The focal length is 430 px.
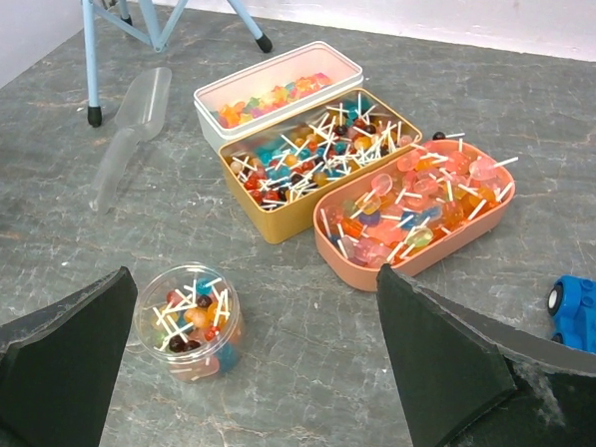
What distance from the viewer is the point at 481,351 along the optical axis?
0.273 feet

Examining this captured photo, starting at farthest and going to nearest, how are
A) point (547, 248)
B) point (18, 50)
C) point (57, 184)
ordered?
point (18, 50) > point (57, 184) > point (547, 248)

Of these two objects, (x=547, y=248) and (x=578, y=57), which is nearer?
(x=547, y=248)

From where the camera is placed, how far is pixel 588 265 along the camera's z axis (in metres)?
0.41

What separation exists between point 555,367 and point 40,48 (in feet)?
3.21

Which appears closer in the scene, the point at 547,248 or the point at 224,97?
the point at 547,248

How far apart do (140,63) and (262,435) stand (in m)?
0.60

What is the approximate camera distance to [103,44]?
0.74 m

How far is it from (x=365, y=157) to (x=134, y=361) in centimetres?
30.4

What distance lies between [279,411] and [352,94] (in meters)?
0.36

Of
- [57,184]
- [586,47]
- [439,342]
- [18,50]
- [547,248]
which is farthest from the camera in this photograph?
[18,50]

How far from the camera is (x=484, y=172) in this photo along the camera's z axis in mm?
420

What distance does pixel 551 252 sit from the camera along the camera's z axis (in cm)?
41.5

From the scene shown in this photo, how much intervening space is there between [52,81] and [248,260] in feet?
1.67

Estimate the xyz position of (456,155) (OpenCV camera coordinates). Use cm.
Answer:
(15.4, -6.7, 43.9)

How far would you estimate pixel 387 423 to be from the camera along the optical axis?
0.33 meters

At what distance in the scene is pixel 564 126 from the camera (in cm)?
52.4

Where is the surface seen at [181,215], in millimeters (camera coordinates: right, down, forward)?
(-130, -9, 470)

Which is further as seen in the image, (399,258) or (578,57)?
(578,57)

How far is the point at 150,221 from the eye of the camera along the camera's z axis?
46.7 cm

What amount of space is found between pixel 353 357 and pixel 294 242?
13.0 cm

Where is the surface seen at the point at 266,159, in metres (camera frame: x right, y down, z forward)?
(-0.038, -0.074, 0.499)

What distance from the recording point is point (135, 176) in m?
0.52
